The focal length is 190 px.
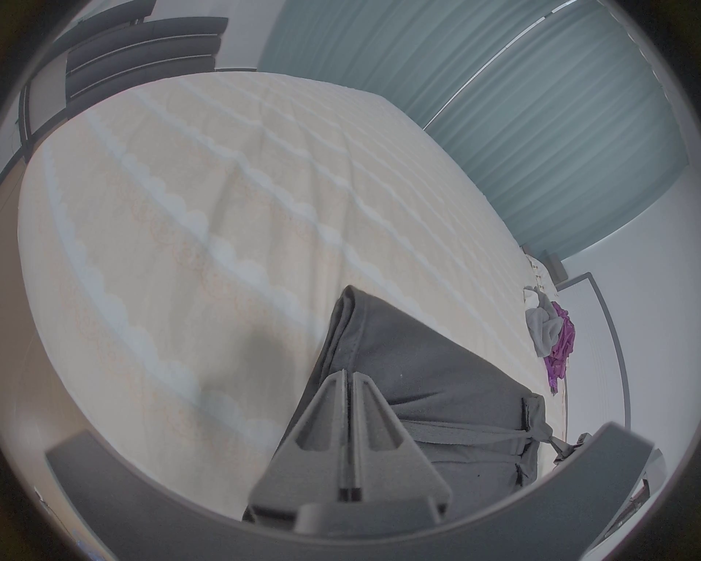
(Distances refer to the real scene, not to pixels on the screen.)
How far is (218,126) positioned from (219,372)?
246mm

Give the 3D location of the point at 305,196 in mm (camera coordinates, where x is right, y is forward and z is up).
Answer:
(-43, 170, 81)

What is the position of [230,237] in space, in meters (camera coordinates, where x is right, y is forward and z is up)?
(-0.084, 0.118, 0.031)

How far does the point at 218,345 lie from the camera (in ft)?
0.298

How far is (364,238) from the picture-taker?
0.625 ft

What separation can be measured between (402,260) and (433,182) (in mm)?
340

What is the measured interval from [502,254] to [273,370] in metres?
0.750

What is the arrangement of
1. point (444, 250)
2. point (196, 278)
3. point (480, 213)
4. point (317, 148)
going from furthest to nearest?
1. point (480, 213)
2. point (444, 250)
3. point (317, 148)
4. point (196, 278)

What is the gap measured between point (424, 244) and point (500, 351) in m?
0.239

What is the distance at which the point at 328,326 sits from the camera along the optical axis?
132mm

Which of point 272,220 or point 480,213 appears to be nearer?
point 272,220

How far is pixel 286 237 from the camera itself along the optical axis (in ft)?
0.470

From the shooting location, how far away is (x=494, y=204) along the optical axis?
1.234m

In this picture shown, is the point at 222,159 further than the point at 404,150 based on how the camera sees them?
No

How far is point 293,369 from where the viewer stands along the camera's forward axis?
10.8cm

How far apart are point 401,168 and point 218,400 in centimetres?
42.1

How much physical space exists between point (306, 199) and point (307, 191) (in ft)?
0.038

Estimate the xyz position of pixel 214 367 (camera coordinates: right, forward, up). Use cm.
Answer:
(-7.4, 8.5, -4.8)

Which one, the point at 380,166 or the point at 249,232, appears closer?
the point at 249,232

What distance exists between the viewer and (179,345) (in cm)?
7.9

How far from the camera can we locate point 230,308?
103mm

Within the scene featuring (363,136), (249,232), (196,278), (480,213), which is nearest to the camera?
(196,278)

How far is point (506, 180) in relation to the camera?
106.8 centimetres
